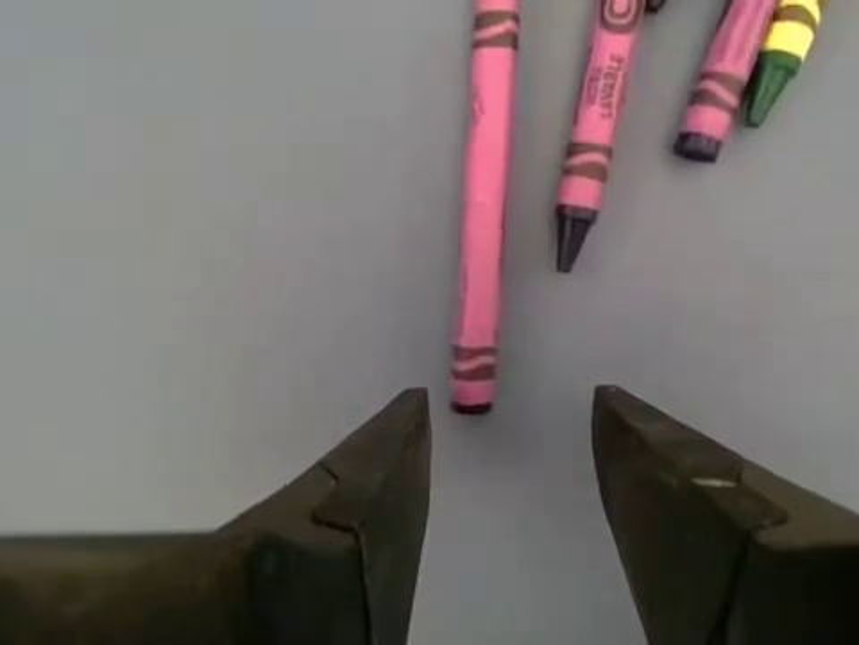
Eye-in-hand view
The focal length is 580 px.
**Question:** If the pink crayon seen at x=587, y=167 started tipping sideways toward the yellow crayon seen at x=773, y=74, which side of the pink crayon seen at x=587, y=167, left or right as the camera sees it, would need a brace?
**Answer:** right

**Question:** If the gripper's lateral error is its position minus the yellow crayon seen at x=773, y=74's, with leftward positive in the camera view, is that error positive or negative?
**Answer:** positive

